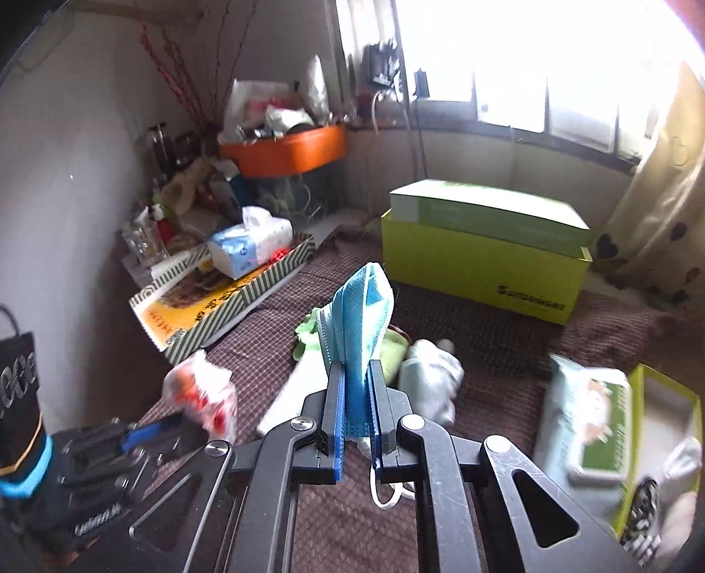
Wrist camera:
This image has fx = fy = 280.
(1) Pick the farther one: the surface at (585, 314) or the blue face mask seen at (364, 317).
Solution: the surface at (585, 314)
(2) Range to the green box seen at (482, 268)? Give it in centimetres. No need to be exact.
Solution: 31 centimetres
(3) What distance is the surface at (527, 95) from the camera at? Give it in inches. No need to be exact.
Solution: 13 inches
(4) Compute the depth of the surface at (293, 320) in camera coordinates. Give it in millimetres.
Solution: 356 millimetres
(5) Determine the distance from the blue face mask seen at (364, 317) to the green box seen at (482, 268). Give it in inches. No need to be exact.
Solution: 10 inches
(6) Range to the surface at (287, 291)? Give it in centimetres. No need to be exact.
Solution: 40 centimetres
